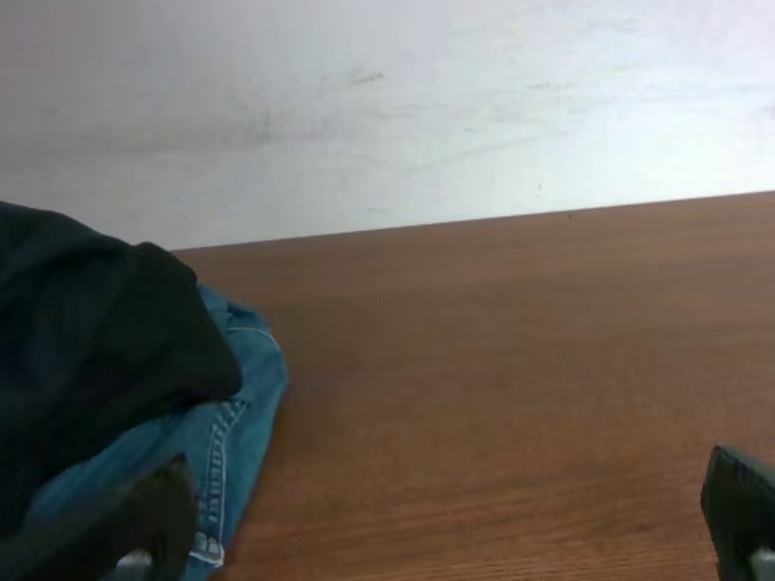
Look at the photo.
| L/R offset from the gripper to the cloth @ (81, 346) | 6 inches to the left |
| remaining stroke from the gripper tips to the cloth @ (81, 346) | 5 inches |
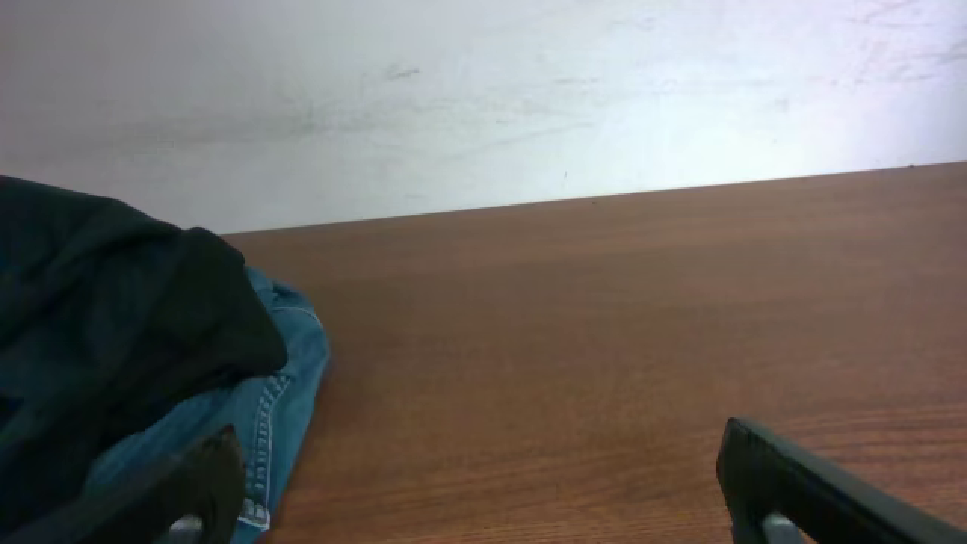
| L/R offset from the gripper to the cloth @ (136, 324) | 6 inches to the left |
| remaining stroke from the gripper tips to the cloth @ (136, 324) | 5 inches |
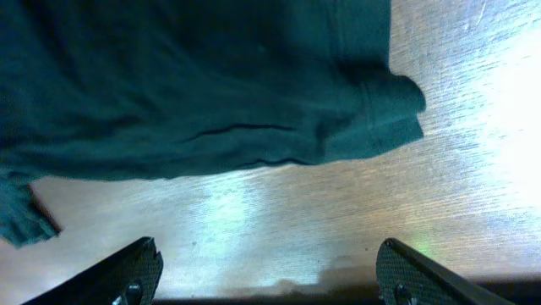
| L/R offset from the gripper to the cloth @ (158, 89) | 3 inches to the left |
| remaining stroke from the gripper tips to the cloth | 4 inches |
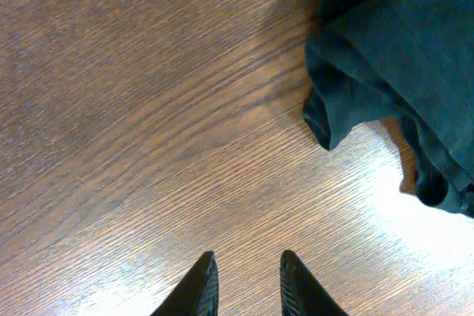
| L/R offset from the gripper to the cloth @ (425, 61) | 4 inches to the right |
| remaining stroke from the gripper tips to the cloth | 3 inches |
